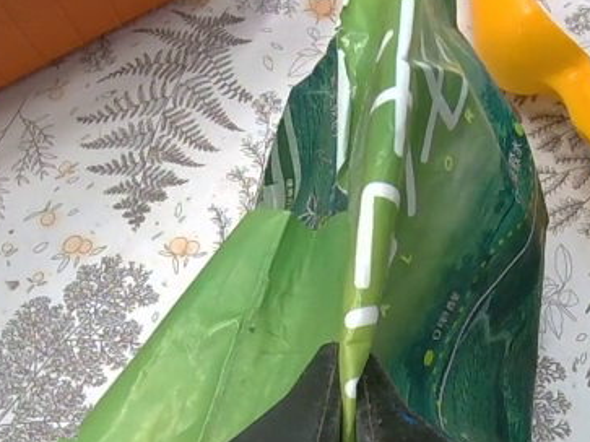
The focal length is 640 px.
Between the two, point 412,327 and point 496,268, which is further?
point 496,268

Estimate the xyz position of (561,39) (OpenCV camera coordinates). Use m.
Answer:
(0.132, -0.089, 0.313)

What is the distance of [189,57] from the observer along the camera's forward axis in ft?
1.353

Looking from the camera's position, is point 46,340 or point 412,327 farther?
point 46,340

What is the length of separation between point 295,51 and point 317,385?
0.319 metres

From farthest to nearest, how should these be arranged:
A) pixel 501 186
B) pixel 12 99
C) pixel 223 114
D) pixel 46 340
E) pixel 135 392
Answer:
pixel 12 99, pixel 223 114, pixel 46 340, pixel 501 186, pixel 135 392

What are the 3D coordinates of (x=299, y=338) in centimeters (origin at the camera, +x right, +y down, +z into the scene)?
(0.1, 3.1, 16.6)

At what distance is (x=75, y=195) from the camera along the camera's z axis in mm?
376

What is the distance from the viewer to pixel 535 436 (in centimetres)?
27.2

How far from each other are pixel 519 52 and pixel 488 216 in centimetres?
17.5

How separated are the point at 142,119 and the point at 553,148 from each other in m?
0.237

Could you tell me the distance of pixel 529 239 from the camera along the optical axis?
19.9cm

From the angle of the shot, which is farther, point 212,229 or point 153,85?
point 153,85

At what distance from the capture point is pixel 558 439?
270 mm

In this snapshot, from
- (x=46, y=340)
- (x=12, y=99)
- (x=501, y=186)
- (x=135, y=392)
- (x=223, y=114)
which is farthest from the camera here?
(x=12, y=99)

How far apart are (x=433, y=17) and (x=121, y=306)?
236 mm

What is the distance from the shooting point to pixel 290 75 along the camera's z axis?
39.4 cm

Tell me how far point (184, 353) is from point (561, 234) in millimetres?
226

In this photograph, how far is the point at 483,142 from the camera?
173 millimetres

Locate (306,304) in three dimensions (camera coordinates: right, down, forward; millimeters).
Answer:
(3, 23, 172)

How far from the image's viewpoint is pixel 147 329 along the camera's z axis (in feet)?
1.079

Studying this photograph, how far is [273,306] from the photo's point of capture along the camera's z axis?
174mm

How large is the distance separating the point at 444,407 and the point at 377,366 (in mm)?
74
